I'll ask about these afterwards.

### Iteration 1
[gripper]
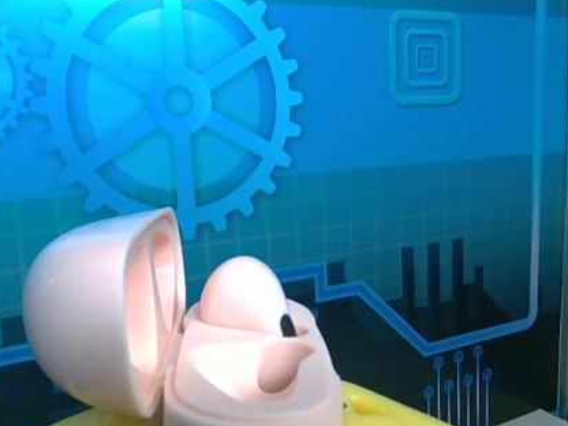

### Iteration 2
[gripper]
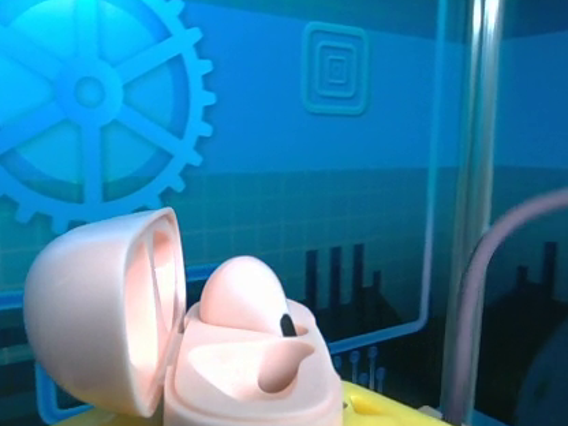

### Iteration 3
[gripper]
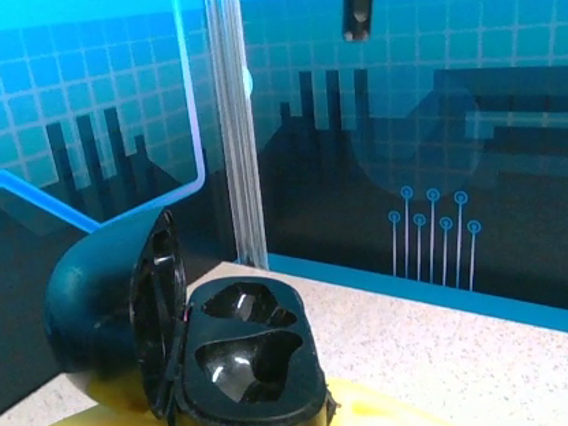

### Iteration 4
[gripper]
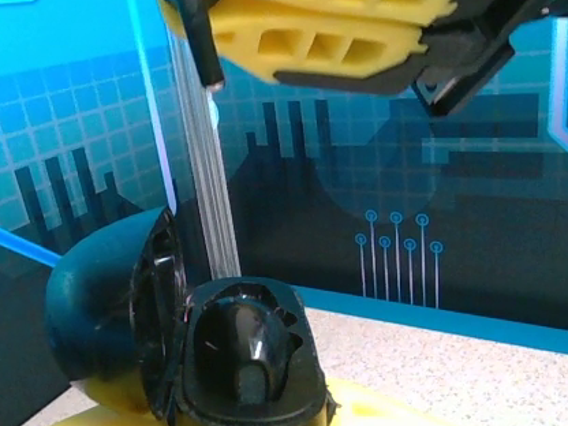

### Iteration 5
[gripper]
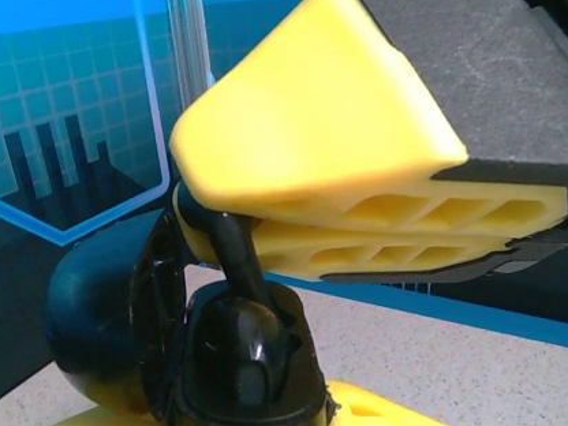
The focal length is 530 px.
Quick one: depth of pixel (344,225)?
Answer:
approximately 0.085 m
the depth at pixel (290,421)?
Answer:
approximately 0.060 m
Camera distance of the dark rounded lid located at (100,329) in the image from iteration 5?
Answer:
approximately 0.063 m
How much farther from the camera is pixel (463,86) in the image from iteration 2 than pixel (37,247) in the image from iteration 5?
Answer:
0.223 m
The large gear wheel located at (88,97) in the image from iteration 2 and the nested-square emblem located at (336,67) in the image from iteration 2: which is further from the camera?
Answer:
the nested-square emblem
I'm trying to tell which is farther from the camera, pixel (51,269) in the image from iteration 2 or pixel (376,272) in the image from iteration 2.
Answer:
pixel (376,272) in the image from iteration 2
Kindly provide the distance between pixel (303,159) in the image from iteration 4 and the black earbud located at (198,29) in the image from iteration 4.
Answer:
approximately 0.693 m
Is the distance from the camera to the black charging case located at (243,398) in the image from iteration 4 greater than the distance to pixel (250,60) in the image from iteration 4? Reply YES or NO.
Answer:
NO
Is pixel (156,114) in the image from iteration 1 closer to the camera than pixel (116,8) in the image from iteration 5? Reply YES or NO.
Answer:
YES
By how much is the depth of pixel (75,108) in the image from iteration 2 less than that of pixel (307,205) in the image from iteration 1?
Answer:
0.112 m
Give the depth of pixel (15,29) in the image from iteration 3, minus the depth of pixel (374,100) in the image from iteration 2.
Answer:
-0.211 m
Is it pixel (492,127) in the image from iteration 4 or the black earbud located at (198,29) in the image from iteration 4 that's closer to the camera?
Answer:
the black earbud located at (198,29) in the image from iteration 4
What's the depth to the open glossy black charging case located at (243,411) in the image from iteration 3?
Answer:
approximately 0.062 m
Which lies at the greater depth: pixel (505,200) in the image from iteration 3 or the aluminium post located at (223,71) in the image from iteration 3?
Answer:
the aluminium post located at (223,71) in the image from iteration 3
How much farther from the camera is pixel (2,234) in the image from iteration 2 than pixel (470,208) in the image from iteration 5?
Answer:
0.402 m
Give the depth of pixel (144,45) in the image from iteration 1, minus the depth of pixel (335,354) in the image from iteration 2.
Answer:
-0.246 m
